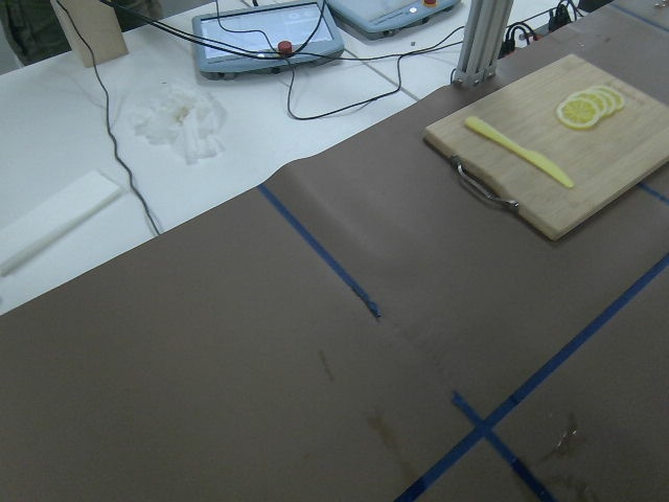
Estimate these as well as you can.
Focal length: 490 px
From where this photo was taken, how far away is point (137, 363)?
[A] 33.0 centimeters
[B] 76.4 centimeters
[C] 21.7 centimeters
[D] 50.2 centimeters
D
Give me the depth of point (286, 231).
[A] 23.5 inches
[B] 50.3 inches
A
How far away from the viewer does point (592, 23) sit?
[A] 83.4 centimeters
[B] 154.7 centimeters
A
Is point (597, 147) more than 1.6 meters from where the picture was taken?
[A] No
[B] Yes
A
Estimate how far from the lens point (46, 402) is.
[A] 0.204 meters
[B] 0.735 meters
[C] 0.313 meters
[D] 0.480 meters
D
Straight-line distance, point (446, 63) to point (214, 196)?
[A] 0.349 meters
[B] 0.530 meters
B
